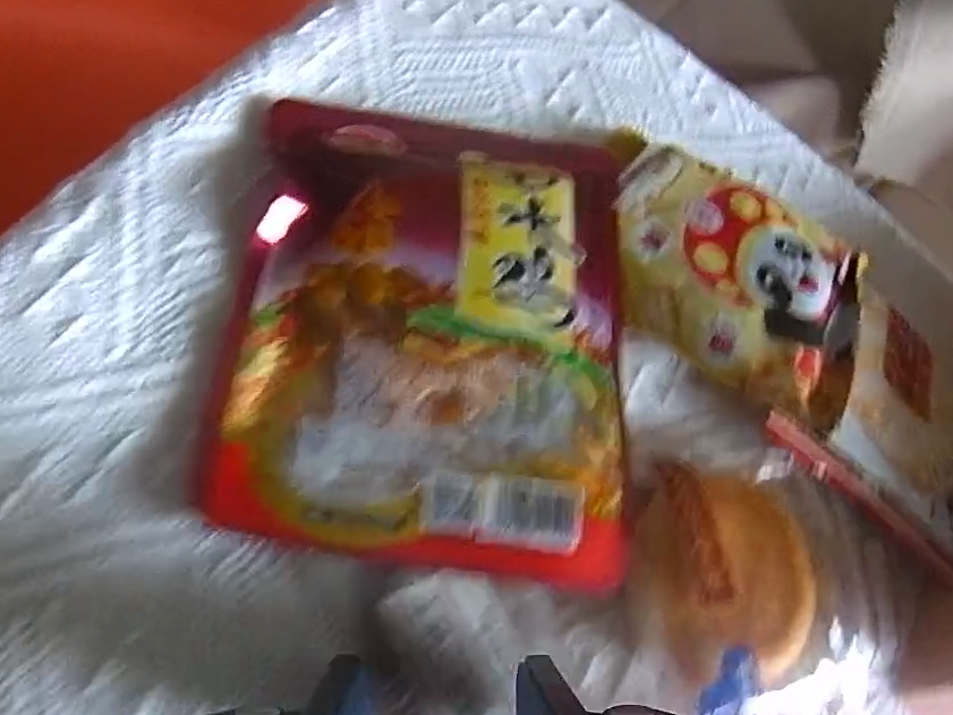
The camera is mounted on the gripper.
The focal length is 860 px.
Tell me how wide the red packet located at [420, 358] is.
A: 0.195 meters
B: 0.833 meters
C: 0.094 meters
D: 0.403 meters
C: 0.094 meters
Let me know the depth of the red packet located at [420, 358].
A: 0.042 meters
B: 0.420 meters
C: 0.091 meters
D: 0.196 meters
D: 0.196 meters
